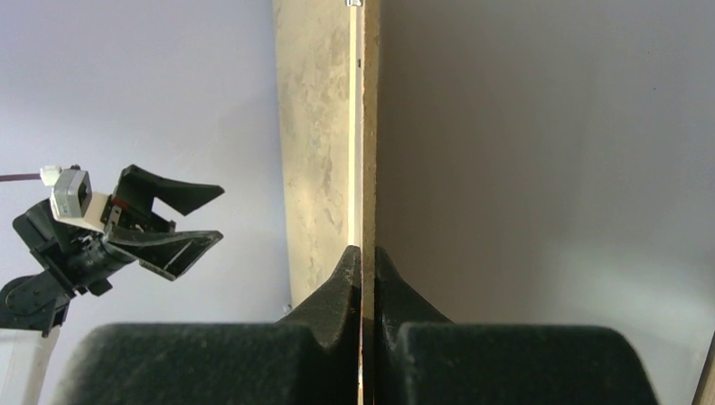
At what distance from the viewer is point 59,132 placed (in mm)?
696

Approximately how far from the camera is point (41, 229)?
0.479m

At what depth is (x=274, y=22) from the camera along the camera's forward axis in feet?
2.430

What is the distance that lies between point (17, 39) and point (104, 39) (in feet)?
0.395

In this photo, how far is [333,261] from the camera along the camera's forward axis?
21.33 inches

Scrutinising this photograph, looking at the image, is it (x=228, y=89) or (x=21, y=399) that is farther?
(x=228, y=89)

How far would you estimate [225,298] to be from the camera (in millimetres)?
836

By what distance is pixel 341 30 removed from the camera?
1.448 feet

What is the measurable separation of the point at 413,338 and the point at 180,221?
832 millimetres

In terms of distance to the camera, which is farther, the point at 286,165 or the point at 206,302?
the point at 206,302

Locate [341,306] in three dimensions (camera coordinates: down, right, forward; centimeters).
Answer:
(2.3, -0.4, 8.6)

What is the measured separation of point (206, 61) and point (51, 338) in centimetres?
52.7

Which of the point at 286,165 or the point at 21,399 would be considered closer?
the point at 21,399

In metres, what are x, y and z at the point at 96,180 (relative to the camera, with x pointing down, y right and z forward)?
(-0.040, -0.474, 0.724)

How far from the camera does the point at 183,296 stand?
80.3cm

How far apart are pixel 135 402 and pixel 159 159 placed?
0.819m

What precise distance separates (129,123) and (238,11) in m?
0.297

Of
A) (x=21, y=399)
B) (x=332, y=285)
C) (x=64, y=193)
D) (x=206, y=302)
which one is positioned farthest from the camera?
(x=206, y=302)

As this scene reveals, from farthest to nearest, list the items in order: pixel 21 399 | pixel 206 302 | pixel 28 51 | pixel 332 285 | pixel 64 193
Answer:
pixel 206 302, pixel 28 51, pixel 21 399, pixel 64 193, pixel 332 285

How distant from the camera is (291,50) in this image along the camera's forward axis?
25.39 inches

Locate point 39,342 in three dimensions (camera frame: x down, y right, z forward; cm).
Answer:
(16.9, -38.4, 47.6)

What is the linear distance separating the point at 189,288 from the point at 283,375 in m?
0.860

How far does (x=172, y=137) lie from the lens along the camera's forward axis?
763mm
